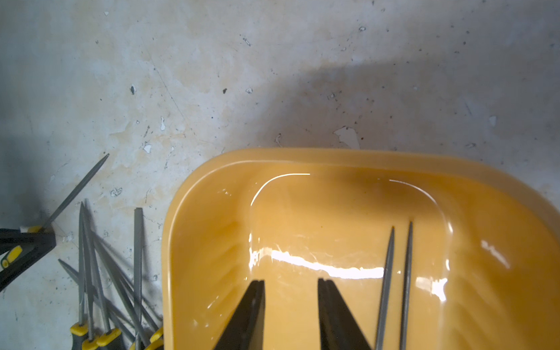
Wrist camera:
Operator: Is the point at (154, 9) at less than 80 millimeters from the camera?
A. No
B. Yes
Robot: A
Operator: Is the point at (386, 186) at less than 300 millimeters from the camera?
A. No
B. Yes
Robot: B
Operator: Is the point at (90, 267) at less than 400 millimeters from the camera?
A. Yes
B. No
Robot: A
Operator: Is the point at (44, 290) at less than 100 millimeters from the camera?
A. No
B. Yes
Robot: A
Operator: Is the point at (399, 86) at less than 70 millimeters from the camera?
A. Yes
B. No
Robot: B
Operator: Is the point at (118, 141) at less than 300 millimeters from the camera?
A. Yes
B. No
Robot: A
